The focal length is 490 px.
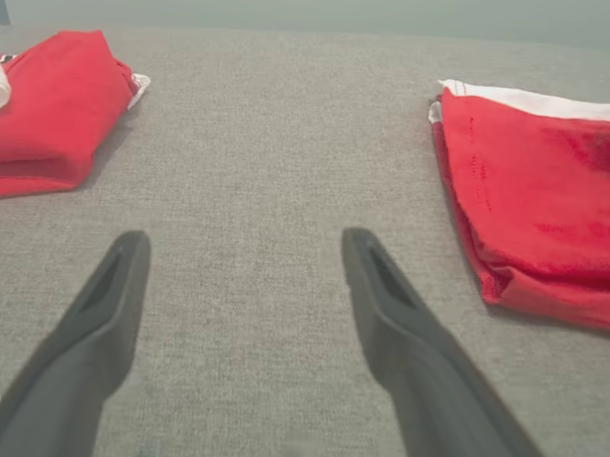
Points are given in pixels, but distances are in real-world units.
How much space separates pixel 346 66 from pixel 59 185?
222 millimetres

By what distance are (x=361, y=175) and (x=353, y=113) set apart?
0.062 m

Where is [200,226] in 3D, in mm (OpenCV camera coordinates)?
(-47, 0, 217)

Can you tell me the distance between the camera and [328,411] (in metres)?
0.173

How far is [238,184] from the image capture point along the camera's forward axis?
0.784 feet

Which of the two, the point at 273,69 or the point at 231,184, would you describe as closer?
the point at 231,184

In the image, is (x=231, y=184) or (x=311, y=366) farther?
(x=231, y=184)

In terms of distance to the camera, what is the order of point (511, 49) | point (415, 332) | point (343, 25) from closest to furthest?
1. point (415, 332)
2. point (511, 49)
3. point (343, 25)

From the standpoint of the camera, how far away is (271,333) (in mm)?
187

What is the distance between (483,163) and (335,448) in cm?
14.9

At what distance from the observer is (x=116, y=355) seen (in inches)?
3.18

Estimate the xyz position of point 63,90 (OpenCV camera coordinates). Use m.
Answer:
(-0.113, -0.064, 0.214)

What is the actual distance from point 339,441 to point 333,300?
52 millimetres

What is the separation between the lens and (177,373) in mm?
173

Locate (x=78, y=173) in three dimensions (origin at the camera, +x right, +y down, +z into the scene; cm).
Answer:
(-10.6, -2.5, 21.7)

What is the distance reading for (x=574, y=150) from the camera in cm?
25.8

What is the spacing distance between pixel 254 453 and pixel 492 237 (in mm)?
124

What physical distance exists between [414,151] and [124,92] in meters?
0.159

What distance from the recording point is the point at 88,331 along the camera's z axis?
77 millimetres

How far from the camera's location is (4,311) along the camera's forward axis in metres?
0.179

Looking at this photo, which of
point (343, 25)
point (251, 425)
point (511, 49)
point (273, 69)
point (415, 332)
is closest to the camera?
point (415, 332)

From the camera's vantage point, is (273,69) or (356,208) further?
(273,69)

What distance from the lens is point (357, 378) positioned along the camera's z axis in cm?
18.1
